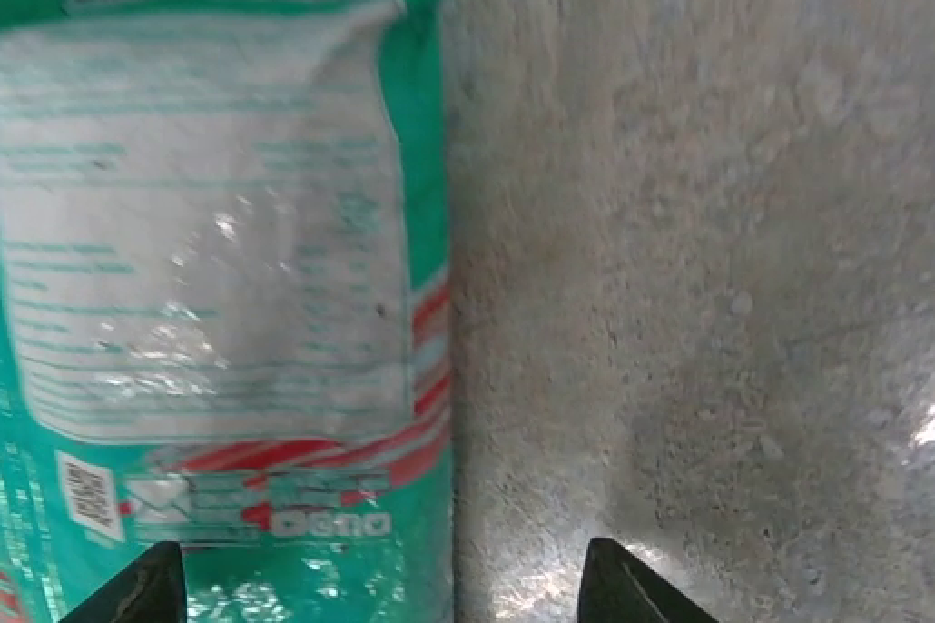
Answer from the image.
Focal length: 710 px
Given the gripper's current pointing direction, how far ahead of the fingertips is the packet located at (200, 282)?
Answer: Looks like 0.011 metres.
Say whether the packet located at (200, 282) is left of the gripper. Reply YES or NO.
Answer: YES
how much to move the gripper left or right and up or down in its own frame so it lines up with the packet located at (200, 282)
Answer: Shift 0.023 metres to the left and 0.038 metres up.
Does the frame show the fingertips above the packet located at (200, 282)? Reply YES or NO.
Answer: NO.
